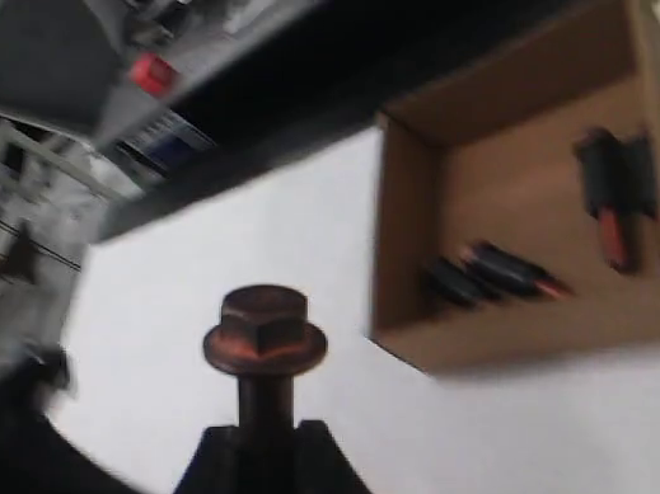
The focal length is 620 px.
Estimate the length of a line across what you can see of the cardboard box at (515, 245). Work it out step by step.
Actual size ≈ 17.1 cm
Edges: (515, 41), (515, 360)
Apparent size = 360 - 41 = 319 px
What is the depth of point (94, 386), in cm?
68.1
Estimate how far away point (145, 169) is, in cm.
85.6
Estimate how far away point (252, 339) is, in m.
0.095
